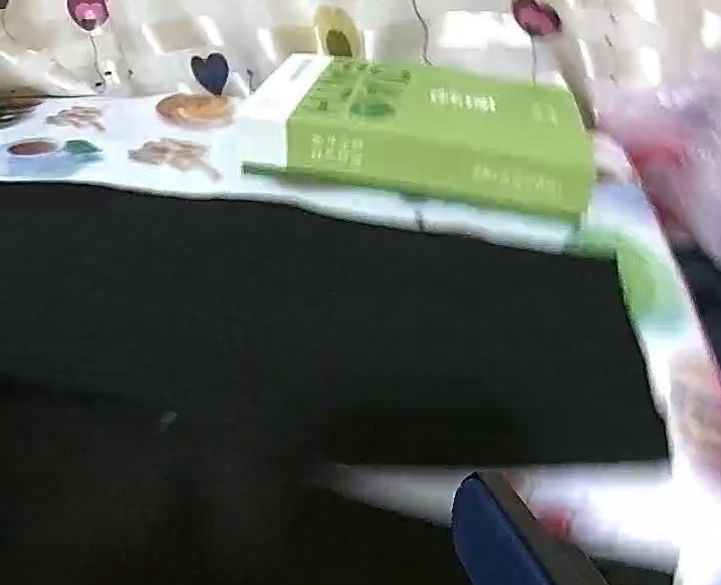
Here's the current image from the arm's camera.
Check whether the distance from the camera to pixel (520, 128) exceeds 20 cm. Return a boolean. True
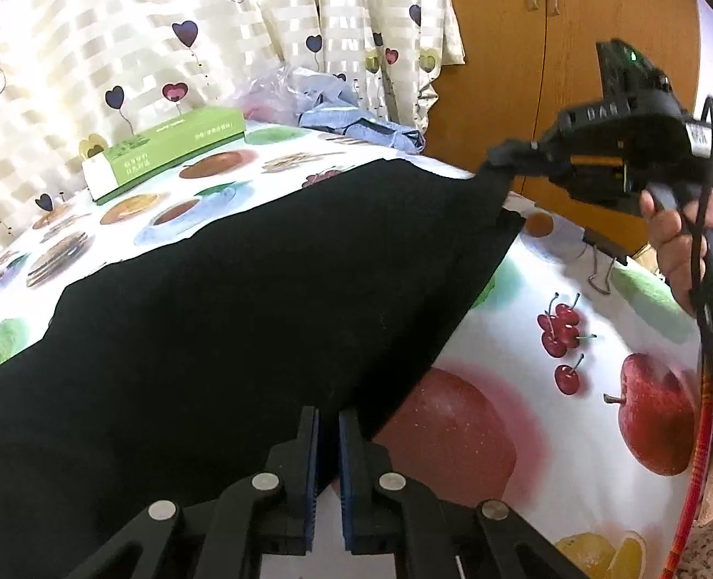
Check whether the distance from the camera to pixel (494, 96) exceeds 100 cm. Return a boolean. False
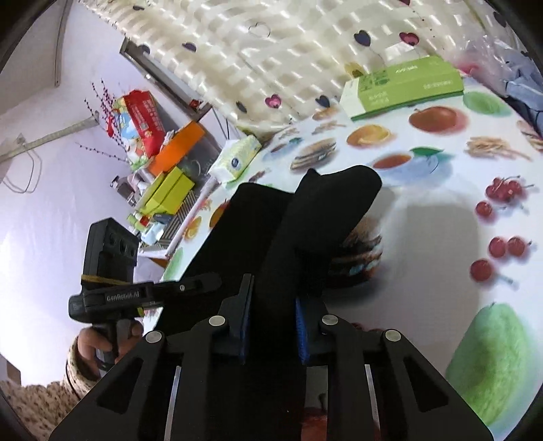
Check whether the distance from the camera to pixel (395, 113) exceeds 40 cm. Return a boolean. False
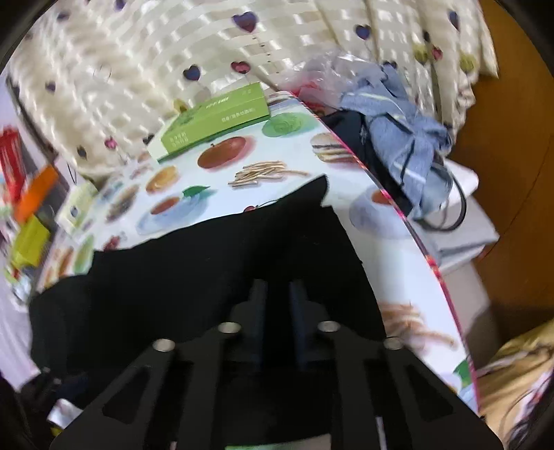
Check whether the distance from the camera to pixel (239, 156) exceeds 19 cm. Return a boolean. True
